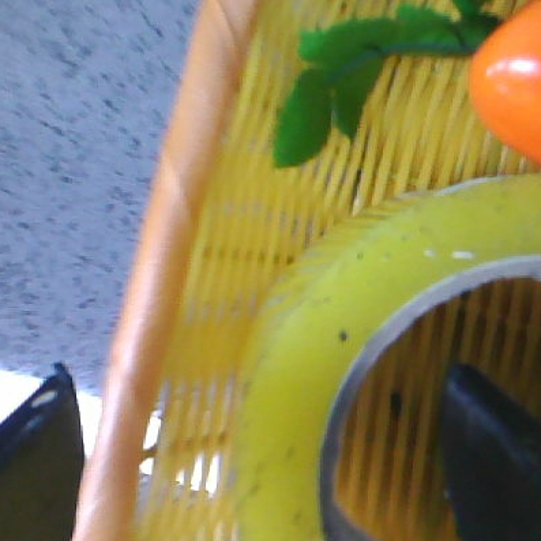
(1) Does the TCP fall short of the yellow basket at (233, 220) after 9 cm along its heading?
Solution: No.
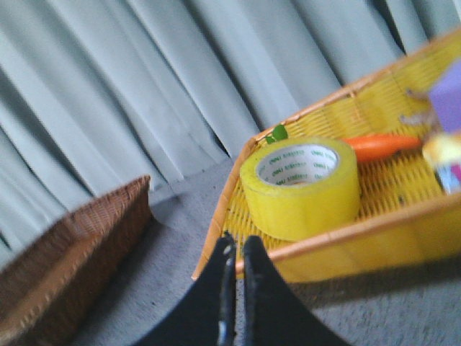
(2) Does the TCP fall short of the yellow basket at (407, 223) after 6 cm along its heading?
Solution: Yes.
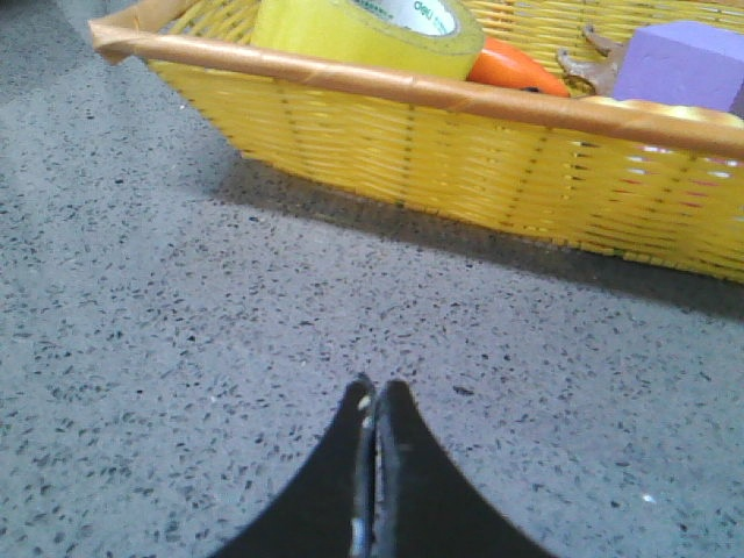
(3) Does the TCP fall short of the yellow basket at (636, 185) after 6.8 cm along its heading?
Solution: Yes.
